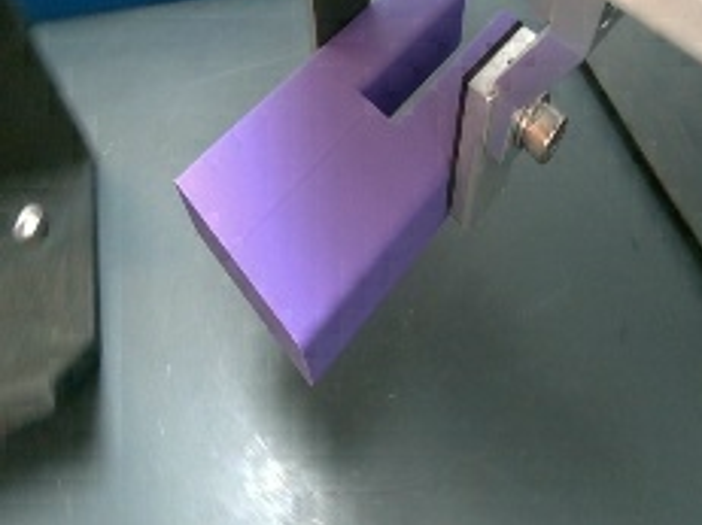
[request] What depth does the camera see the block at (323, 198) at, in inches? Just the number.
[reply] 4.9
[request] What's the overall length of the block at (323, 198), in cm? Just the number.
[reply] 10.4
